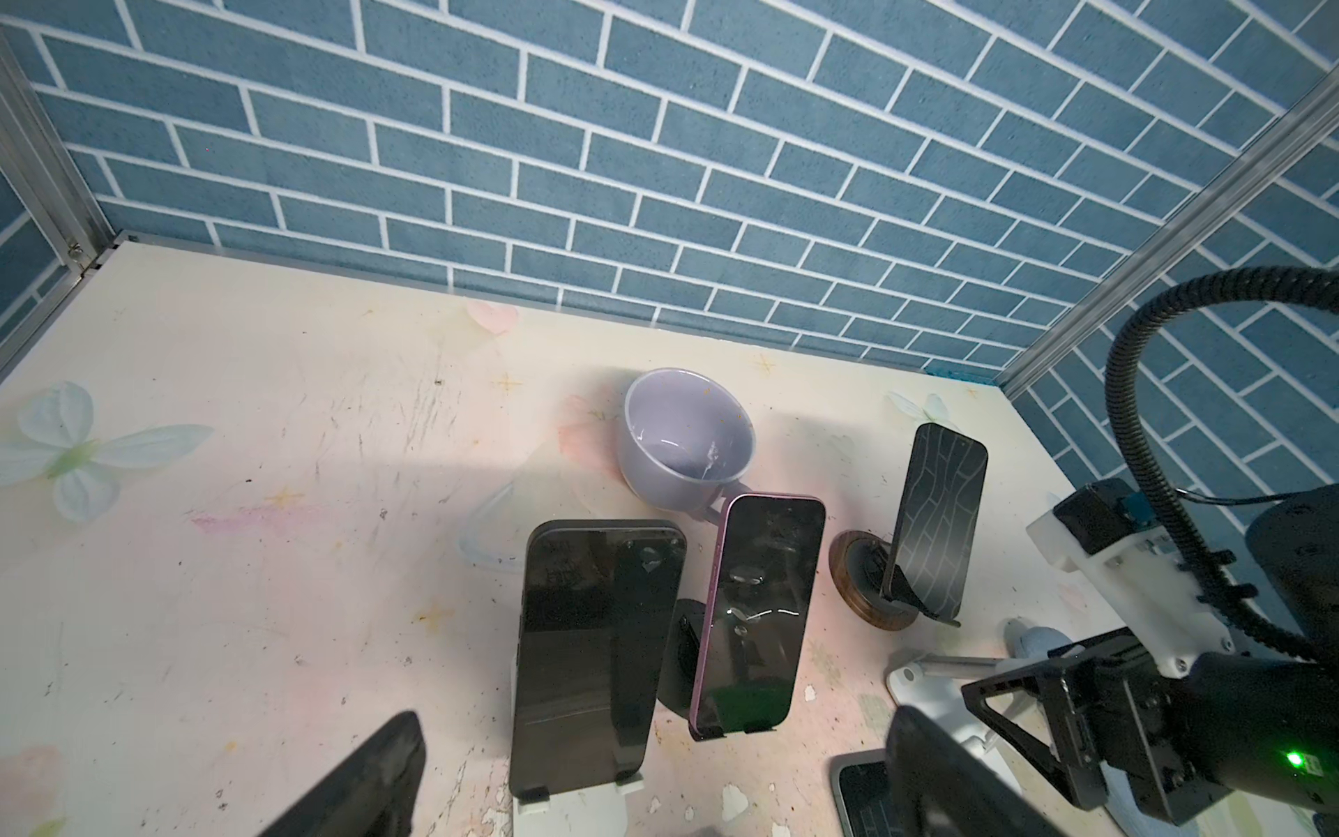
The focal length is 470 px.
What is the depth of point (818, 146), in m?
0.48
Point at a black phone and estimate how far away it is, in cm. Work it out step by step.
Position in the image: (594, 653)
Endpoints: (516, 658), (660, 671)
Span in the image = √((660 - 516)² + (671 - 658)²) = 145 px
True span ≈ 7.1 cm
Distance from the camera = focal length · true span / span in the image = 470 · 7.1 / 145 = 23.0 cm
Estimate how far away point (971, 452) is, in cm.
40.7
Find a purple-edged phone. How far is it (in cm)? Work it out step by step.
Position in the image: (761, 615)
Endpoints: (738, 732), (776, 494)
Span in the image = √((776 - 738)² + (732 - 494)²) = 241 px
True span ≈ 14.6 cm
Distance from the camera = focal length · true span / span in the image = 470 · 14.6 / 241 = 28.5 cm
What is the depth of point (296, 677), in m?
0.28
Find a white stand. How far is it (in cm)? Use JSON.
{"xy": [573, 807], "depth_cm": 28.0}
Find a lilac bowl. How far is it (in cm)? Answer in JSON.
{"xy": [685, 441], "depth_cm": 45.6}
